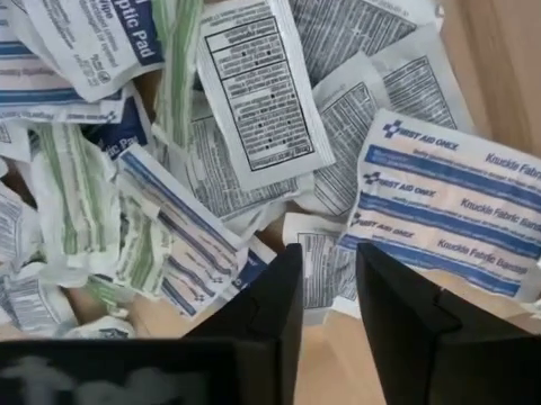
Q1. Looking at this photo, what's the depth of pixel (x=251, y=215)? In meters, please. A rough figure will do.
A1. Approximately 0.13 m.

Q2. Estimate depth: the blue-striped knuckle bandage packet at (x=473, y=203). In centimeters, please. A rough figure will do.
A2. It's about 12 cm away.

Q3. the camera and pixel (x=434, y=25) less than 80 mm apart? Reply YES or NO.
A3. NO

